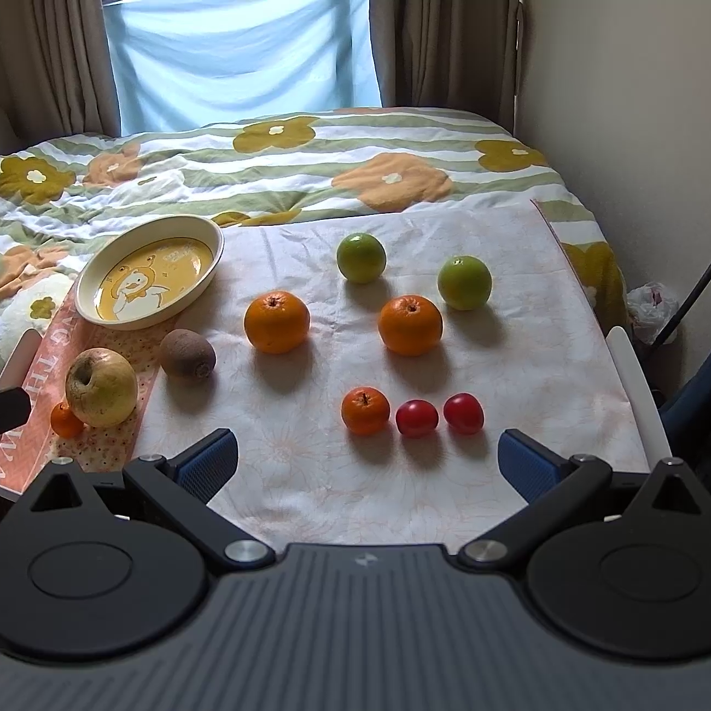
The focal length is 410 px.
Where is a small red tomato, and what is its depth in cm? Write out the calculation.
Position in the image: (464, 413)
Edges: (454, 395), (473, 434)
Span in the image = sqrt((473 - 454)**2 + (434 - 395)**2) = 43 px
True span ~ 3.5 cm
Distance from the camera = focal length * true span / span in the image = 410 * 3.5 / 43 = 33.4 cm
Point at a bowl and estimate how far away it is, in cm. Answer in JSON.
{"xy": [160, 265], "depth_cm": 47.2}
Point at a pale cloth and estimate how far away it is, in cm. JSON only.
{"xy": [534, 356], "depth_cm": 36.9}
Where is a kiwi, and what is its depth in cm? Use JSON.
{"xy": [187, 356], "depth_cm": 34.1}
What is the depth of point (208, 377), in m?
0.365
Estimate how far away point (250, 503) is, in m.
0.283
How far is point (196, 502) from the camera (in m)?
0.071
